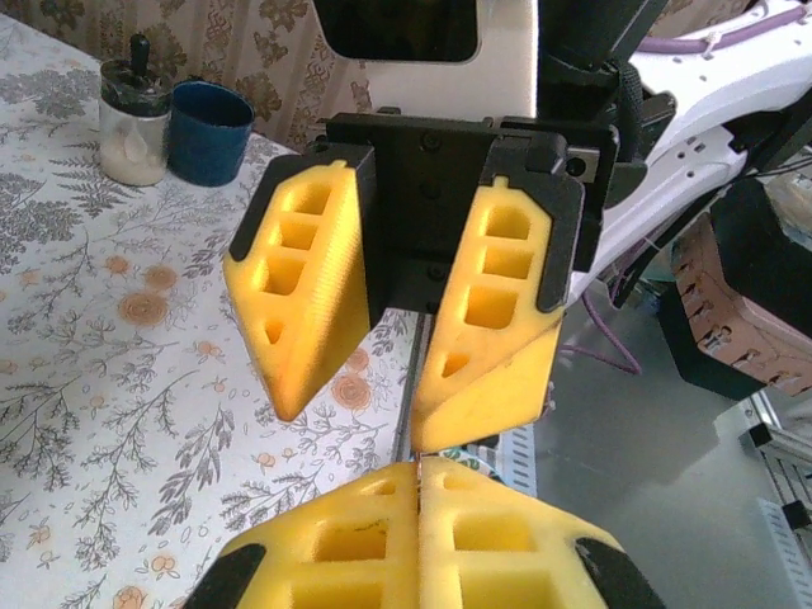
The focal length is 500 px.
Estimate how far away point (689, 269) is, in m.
0.75
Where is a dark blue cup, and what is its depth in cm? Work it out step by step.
Pixel: (196, 159)
Endpoints: (197, 184), (217, 85)
Size in the image = sqrt((217 - 197)**2 + (184 - 85)**2) = 101 px
Real size ~ 11.7 cm
Distance = focal length * real size / size in the image = 500 * 11.7 / 101 = 57.9 cm
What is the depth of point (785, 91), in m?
0.34
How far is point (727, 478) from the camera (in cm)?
63.2
